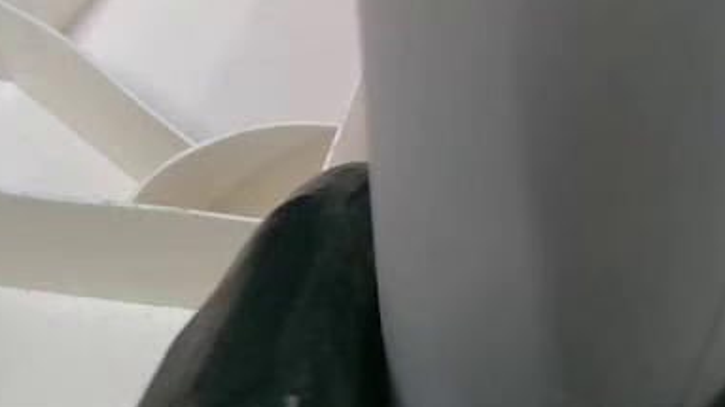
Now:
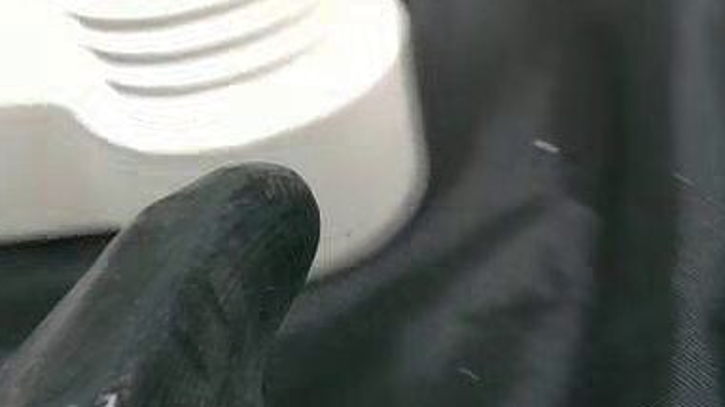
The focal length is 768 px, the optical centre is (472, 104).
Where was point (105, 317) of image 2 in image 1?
on the gripper
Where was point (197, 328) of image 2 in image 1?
on the gripper
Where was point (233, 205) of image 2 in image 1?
on the gripper
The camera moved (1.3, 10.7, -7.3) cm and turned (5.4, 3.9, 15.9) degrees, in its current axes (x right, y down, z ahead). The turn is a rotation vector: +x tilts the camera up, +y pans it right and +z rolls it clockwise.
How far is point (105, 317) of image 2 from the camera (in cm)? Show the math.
In image 1: it moves with the camera, so can't triangulate
Depth: about 6.2 cm
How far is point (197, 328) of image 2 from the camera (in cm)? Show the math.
In image 1: it moves with the camera, so can't triangulate
Depth: about 6.7 cm
